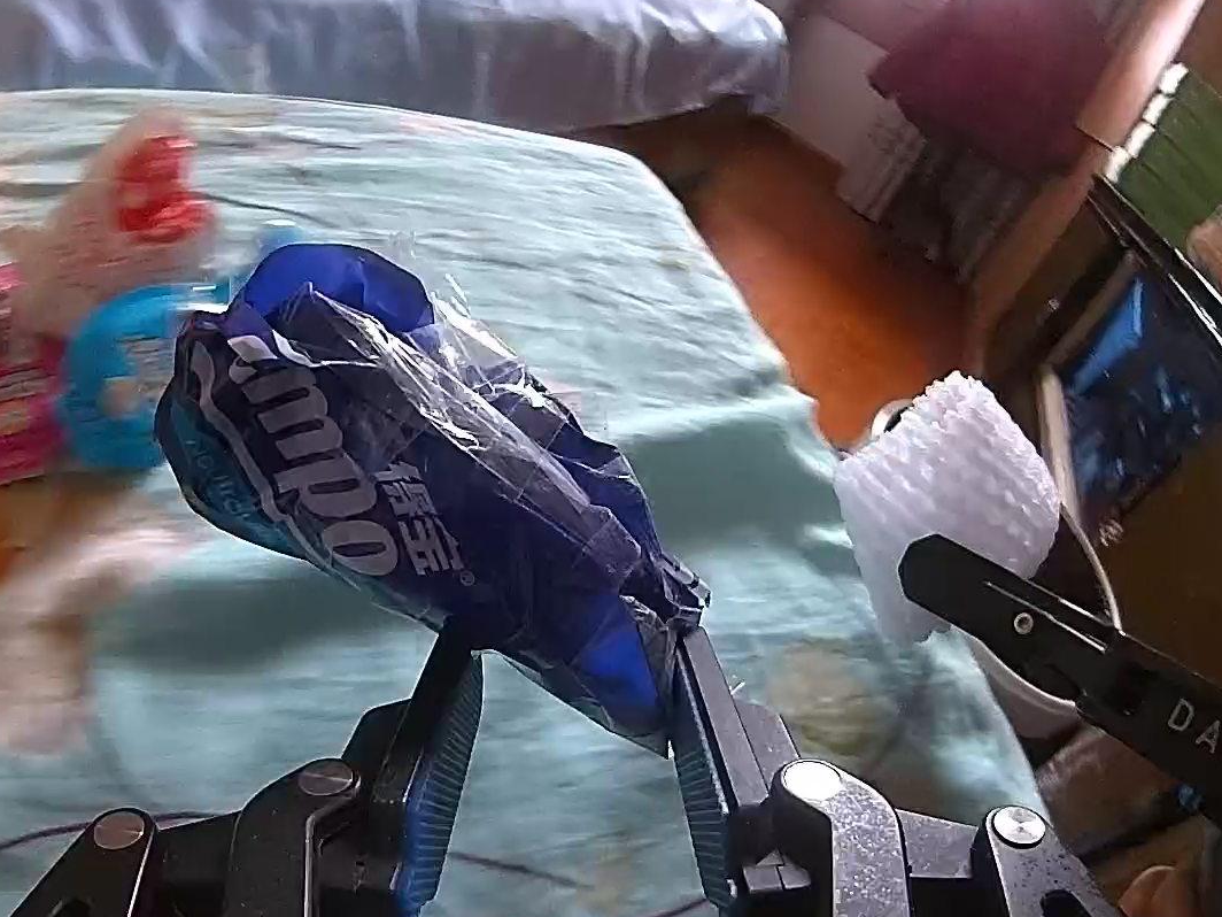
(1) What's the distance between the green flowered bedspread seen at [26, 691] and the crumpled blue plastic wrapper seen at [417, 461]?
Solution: 4.5 inches.
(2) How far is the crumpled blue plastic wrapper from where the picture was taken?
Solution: 3.6 inches.
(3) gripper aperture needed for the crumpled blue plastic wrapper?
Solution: 1.7 inches.
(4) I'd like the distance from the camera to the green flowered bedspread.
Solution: 4.6 inches.
